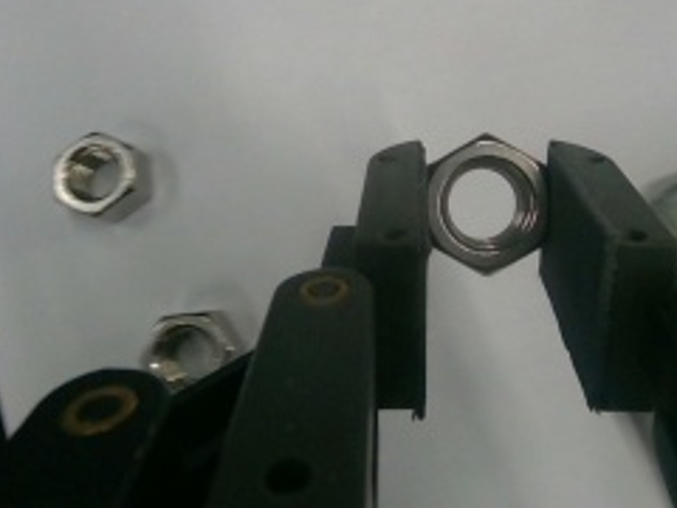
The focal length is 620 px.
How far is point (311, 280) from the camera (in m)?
0.072
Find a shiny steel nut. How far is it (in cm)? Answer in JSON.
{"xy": [102, 196], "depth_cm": 16.6}
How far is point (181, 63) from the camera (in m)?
0.177
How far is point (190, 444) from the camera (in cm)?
6.3
